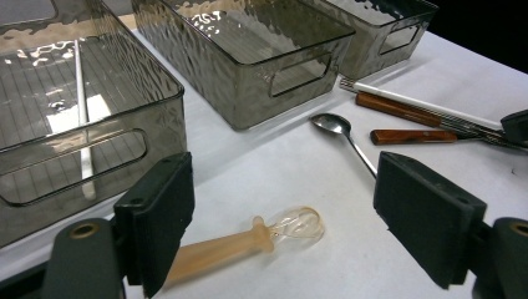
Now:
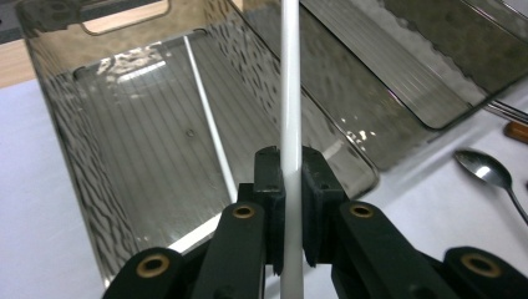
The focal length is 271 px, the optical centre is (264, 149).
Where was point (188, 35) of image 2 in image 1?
[80, 40]
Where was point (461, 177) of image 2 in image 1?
[314, 133]
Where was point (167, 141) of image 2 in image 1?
[32, 113]
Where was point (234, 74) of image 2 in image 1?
[117, 66]
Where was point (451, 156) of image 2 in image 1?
[308, 119]
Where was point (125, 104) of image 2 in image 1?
out of view
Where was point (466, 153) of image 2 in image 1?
[319, 115]
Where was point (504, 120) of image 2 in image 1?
[355, 93]
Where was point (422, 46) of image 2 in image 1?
[288, 45]
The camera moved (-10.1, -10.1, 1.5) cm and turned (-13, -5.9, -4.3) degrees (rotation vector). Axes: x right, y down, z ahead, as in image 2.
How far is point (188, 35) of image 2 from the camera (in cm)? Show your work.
Match in image 1: (80, 40)
Lens distortion: small
Without the rotation = (80, 40) rotated by (13, 5.9, 4.3) degrees = (109, -44)
Parallax in x = 109 - 188 = -79 px
Pixels from centre = 109 - 264 = -155 px
Depth = (focal length * move right - pixels from centre * move ahead) / parallax = (271 * (-10.1) - (-155) * 1.5) / (-79) = (-2737.1 - (-232.5)) / (-79) = -2504.6 / (-79) = 31.7 cm
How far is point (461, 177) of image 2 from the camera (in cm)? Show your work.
Match in image 1: (314, 133)
Lens distortion: small
Without the rotation = (314, 133) rotated by (13, 5.9, 4.3) degrees = (350, 73)
Parallax in x = 350 - 461 = -111 px
Pixels from centre = 350 - 264 = 86 px
Depth = (focal length * move right - pixels from centre * move ahead) / parallax = (271 * (-10.1) - 86 * 1.5) / (-111) = (-2737.1 - 129) / (-111) = -2866.1 / (-111) = 25.8 cm
